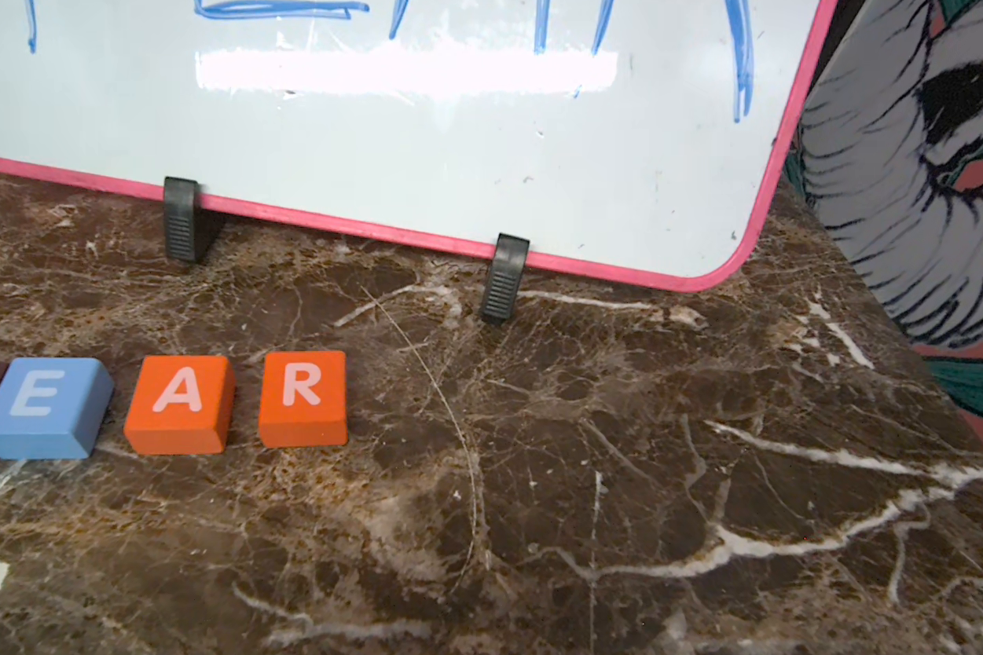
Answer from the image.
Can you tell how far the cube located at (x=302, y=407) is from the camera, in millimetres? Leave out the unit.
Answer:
182
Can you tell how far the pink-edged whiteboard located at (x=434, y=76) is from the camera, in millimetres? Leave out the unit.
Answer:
199
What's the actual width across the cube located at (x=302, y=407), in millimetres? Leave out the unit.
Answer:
29
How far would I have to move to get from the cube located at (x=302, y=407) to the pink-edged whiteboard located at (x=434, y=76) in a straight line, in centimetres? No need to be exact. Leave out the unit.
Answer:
13
